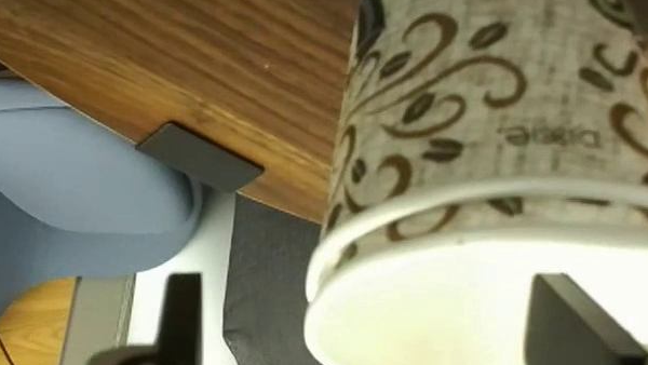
straight-line distance the spot at pixel <601, 241> to the spot at pixel <555, 188> (centimetres): 1.2
the spot at pixel <339, 49> vs the spot at pixel <601, 241> closest: spot at pixel <601, 241>
sensor-to-spot at pixel <73, 338> distance (centimetres): 200.8
the spot at pixel <123, 299> → the spot at pixel <140, 213> length (centimetres): 42.9
